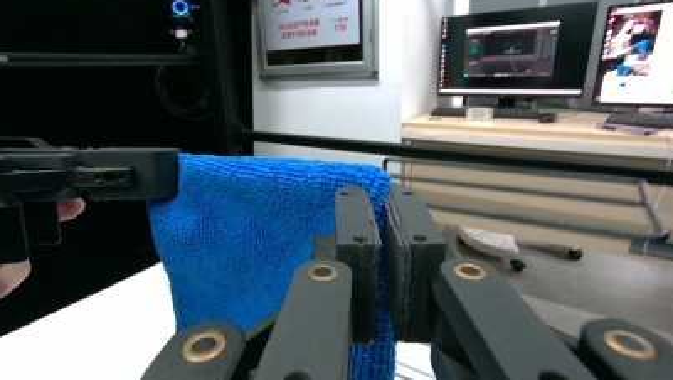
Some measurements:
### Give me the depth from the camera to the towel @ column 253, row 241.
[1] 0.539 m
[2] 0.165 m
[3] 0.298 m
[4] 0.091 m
[2] 0.165 m

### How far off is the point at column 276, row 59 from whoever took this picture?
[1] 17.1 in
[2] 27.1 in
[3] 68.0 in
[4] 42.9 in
[3] 68.0 in

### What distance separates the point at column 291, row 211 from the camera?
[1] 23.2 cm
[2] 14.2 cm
[2] 14.2 cm

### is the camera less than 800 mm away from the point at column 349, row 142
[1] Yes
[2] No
[2] No

